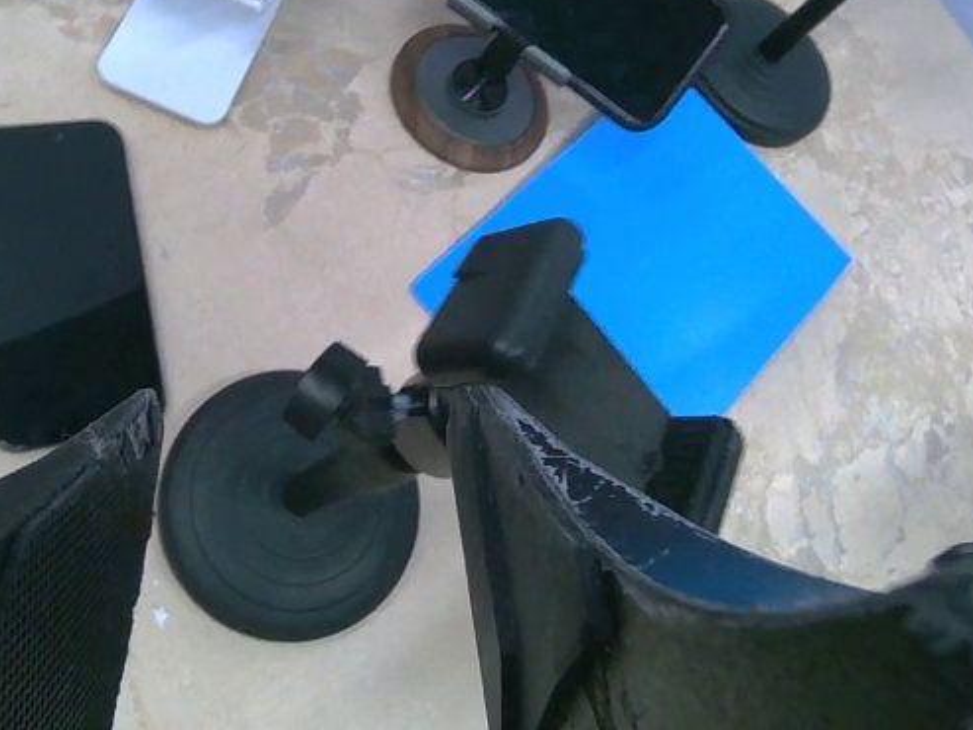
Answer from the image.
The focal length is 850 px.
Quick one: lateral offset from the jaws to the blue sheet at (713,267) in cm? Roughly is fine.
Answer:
20 right
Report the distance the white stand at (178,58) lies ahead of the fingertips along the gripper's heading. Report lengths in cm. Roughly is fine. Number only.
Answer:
28
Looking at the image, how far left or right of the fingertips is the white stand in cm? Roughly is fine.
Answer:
9 left
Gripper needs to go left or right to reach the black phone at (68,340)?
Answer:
left
